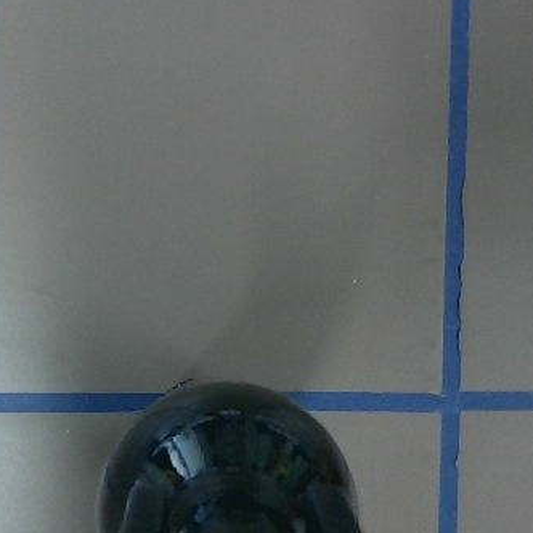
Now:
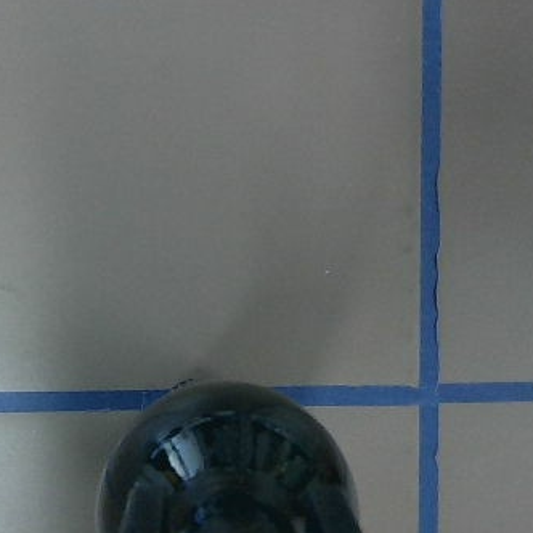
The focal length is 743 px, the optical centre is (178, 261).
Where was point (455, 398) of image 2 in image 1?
[476, 406]
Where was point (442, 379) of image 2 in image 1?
[463, 388]
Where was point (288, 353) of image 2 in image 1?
[314, 360]
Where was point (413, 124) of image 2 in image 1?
[439, 139]
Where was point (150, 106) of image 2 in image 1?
[185, 118]
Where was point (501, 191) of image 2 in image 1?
[524, 206]
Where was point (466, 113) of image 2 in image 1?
[491, 129]
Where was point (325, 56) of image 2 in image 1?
[355, 72]
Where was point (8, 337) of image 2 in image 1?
[44, 340]
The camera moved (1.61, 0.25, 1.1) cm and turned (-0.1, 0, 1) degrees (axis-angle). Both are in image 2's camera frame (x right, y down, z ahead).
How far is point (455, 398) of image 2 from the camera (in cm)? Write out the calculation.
In image 1: (476, 406)
Lens distortion: small
Corrected for the turn = (476, 406) rotated by (0.1, 0, -1) degrees = (478, 399)
Parallax in x = 478 - 455 = 23 px
Pixels from centre = 478 - 178 = 300 px
Depth = (focal length * move right - pixels from centre * move ahead) / parallax = (743 * 1.61 - 300 * 1.1) / 23 = (1196.23 - 330) / 23 = 866.23 / 23 = 37.7 cm
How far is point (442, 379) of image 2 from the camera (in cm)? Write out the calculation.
In image 1: (463, 388)
Lens distortion: small
Corrected for the turn = (463, 388) rotated by (0.1, 0, -1) degrees = (465, 382)
Parallax in x = 465 - 442 = 23 px
Pixels from centre = 465 - 178 = 287 px
Depth = (focal length * move right - pixels from centre * move ahead) / parallax = (743 * 1.61 - 287 * 1.1) / 23 = (1196.23 - 315.7) / 23 = 880.53 / 23 = 38.3 cm
